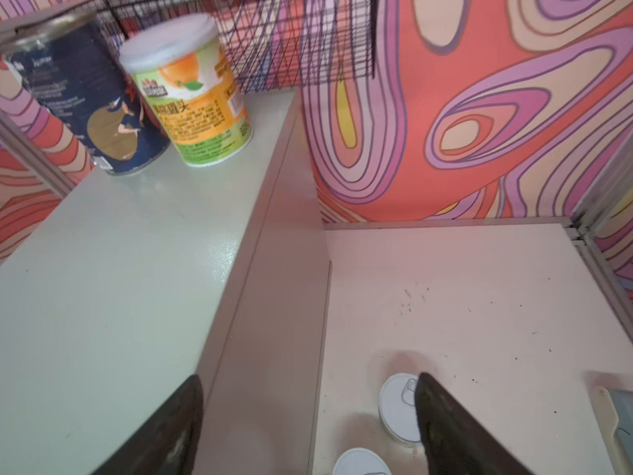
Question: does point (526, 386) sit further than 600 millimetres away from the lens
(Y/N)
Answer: N

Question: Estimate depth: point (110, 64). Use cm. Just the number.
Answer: 21.4

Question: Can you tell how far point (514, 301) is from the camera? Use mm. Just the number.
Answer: 473

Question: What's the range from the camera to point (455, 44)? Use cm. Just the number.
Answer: 39.6

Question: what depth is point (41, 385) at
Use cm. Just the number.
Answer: 13.6

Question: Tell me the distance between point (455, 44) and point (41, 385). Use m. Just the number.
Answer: 0.551

